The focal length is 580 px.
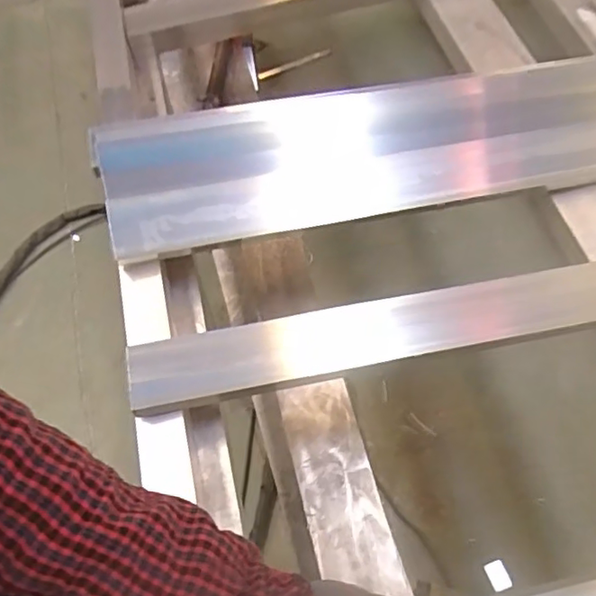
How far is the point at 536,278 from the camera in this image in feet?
2.226

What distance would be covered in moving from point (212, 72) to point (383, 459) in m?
0.925

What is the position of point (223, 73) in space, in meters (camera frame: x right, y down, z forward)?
(-0.144, -0.430, 1.218)

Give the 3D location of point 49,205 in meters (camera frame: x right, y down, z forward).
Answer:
(-0.826, -0.289, 2.017)

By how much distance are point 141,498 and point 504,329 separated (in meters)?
0.427

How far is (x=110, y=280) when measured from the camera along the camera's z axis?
1807 millimetres

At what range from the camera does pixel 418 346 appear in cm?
63.3

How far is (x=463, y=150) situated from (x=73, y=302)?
1312 millimetres

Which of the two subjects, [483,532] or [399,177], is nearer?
[399,177]

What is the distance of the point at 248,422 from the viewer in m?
1.440

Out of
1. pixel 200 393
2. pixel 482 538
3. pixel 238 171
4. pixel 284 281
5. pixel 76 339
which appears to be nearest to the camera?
pixel 200 393

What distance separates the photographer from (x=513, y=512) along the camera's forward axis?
4.271ft

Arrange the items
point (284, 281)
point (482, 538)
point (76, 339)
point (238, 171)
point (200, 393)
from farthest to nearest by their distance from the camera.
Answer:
point (76, 339) > point (482, 538) > point (284, 281) > point (238, 171) > point (200, 393)

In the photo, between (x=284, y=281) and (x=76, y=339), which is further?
(x=76, y=339)

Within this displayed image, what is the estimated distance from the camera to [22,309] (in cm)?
170.0

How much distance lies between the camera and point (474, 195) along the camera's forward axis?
763 millimetres

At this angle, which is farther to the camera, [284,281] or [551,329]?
[284,281]

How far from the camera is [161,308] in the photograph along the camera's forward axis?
0.756 m

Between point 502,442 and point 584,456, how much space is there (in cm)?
18.7

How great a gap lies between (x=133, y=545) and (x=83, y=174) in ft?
6.093

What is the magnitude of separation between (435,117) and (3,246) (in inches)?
67.61

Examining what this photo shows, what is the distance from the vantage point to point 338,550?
0.698m

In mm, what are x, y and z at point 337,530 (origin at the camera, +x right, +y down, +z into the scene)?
(51, 302, 709)
